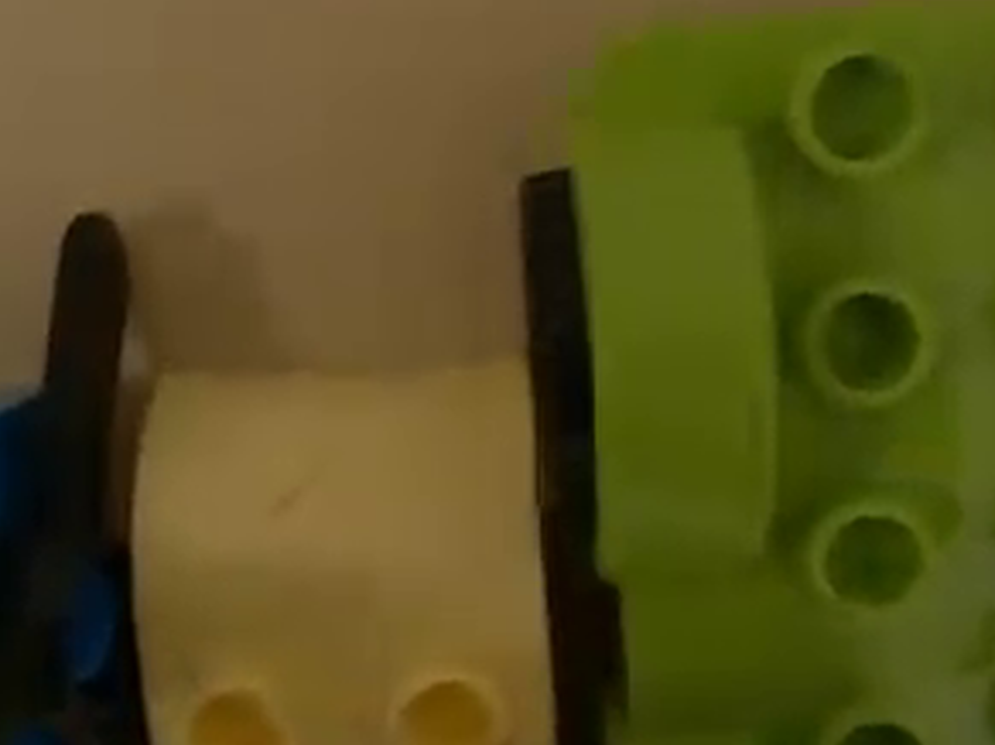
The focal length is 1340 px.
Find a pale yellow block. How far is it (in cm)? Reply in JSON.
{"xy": [336, 531], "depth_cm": 9.9}
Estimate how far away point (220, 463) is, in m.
0.102
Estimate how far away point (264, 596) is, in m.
0.099
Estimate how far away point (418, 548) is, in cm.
9.9
